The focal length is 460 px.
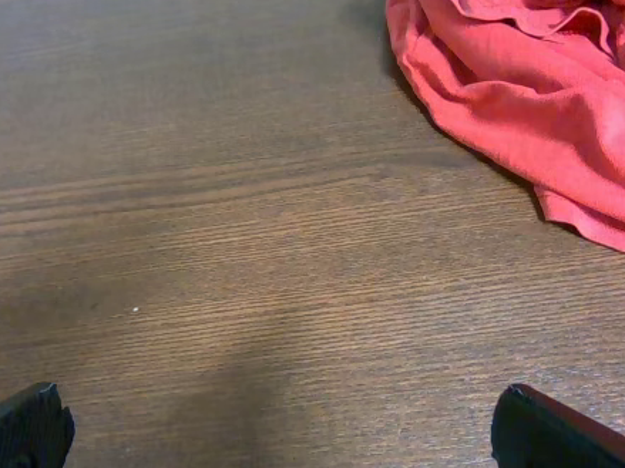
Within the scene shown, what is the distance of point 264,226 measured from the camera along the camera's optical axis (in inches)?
9.54

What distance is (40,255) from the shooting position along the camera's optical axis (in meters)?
0.236

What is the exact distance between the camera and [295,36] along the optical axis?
340 millimetres

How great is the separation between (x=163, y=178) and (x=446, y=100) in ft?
0.564

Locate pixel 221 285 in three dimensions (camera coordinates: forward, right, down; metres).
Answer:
(0.223, -0.045, 0.025)

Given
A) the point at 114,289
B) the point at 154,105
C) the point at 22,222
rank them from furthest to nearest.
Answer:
the point at 154,105, the point at 22,222, the point at 114,289

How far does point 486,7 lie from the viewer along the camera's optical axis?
257mm

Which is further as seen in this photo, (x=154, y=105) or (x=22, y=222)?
(x=154, y=105)

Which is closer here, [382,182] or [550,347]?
[550,347]

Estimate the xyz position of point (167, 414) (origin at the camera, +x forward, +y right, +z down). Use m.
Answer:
(0.189, -0.061, 0.076)

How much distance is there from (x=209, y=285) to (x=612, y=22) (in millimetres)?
256

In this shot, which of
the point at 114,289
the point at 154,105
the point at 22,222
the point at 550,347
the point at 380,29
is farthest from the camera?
the point at 380,29

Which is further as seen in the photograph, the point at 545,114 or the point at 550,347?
the point at 545,114

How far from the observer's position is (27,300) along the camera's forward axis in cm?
22.1

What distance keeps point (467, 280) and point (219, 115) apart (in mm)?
179

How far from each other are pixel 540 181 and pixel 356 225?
0.310 feet

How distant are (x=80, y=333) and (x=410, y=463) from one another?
0.156m

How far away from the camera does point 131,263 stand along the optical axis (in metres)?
0.232

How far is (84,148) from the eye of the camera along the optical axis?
0.282 m

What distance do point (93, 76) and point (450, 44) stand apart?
0.803ft

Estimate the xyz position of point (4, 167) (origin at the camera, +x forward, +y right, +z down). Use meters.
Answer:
(0.275, -0.193, -0.042)

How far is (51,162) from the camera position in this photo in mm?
276

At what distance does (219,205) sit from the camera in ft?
0.826
